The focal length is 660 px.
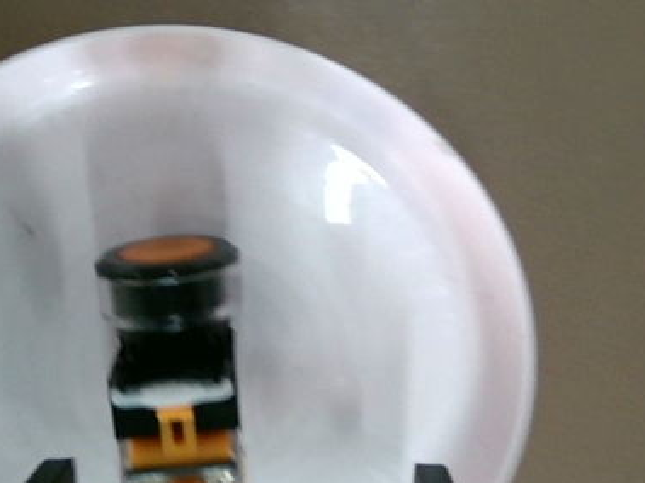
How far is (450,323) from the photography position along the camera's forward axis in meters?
0.186

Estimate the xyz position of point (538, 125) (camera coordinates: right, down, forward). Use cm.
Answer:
(5.9, -3.2, 18.3)

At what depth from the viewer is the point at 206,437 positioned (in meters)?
0.156

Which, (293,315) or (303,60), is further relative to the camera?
(293,315)

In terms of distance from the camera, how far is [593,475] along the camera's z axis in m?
0.215

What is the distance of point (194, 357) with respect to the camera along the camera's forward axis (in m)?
0.152

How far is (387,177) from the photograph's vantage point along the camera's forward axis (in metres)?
0.173

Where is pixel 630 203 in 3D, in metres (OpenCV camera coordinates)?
(0.088, -0.011, 0.193)

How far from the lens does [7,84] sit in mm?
149

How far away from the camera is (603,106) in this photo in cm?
18.4

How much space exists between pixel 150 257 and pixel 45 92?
0.155 ft

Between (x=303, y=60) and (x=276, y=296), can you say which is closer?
(x=303, y=60)

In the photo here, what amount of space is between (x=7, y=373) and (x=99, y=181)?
2.36 inches

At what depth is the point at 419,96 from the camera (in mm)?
177

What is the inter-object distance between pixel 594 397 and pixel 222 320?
124 mm

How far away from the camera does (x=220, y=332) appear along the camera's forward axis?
6.17 inches

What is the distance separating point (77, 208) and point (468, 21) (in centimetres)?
11.3

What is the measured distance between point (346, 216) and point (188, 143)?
4.5cm

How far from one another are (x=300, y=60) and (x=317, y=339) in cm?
7.6

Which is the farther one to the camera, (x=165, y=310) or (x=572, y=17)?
(x=572, y=17)

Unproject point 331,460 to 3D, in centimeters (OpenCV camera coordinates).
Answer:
(0.2, 6.5, 19.5)
